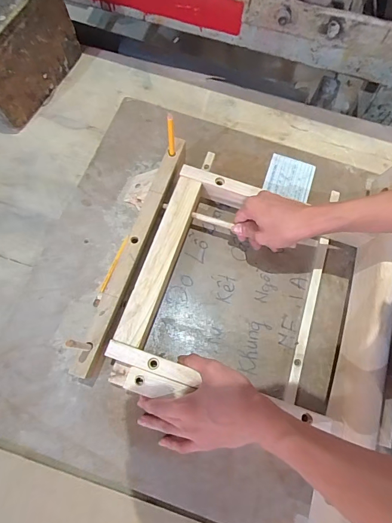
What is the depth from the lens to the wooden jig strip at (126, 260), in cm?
45.7
